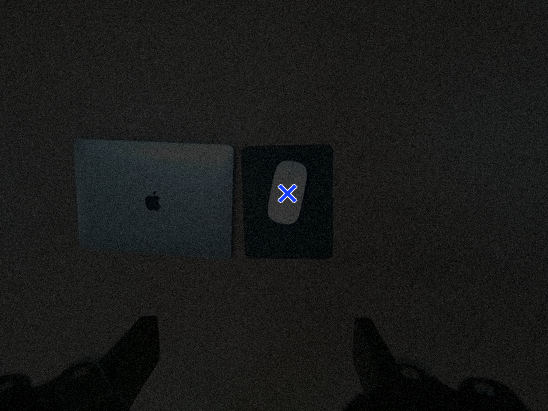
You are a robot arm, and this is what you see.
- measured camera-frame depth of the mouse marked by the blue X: 58 cm.
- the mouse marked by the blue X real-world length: 11 cm.
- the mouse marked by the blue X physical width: 6 cm.
